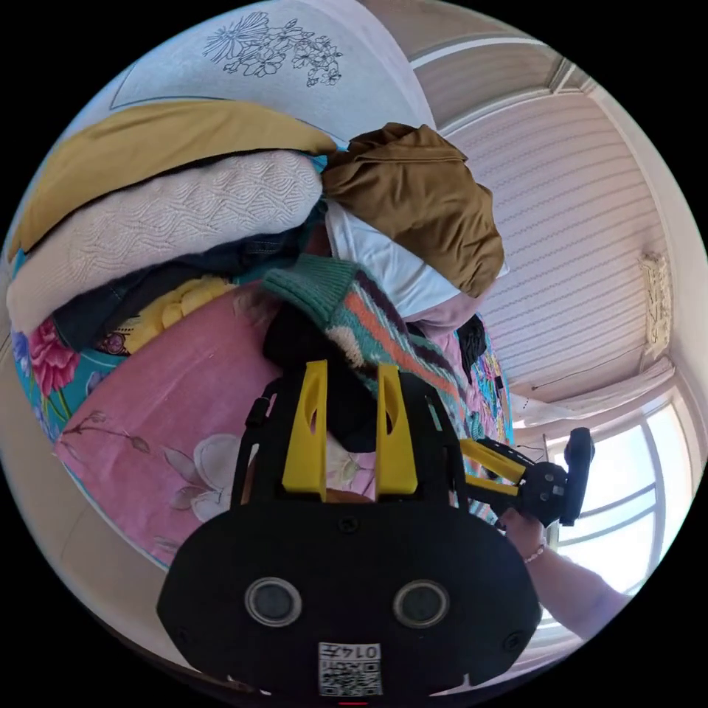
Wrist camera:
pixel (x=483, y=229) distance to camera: 28.5 centimeters
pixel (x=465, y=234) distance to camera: 28.5 centimeters
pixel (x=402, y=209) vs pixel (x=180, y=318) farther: pixel (x=402, y=209)
